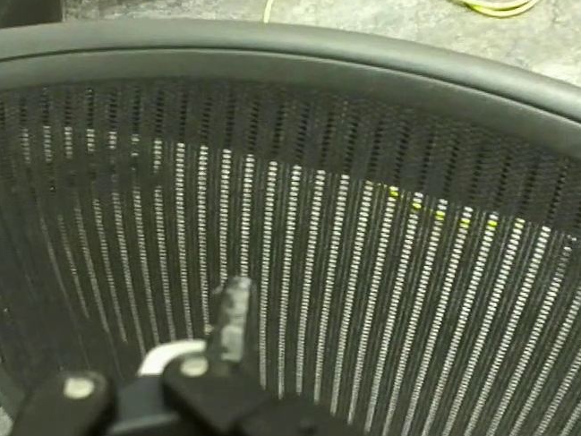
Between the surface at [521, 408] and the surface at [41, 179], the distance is 25.6 centimetres.
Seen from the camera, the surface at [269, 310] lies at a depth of 33.7 centimetres.
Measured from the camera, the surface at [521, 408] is 32.4 centimetres away.
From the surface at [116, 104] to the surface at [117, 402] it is 18.4 centimetres.
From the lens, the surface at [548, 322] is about 28.5 centimetres away.
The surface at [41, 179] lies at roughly 30.5 centimetres from the camera.
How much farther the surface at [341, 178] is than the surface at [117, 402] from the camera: 16.2 centimetres.
